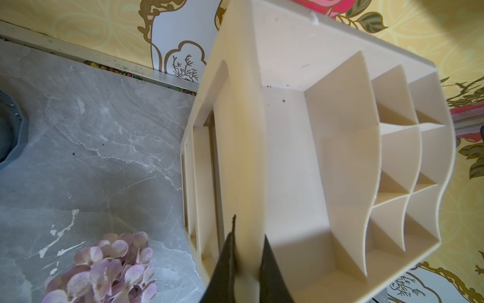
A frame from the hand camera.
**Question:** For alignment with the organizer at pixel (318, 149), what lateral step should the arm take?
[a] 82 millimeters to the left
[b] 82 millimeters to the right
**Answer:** b

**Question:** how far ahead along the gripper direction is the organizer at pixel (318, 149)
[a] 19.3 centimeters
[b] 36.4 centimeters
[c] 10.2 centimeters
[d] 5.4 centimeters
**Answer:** c

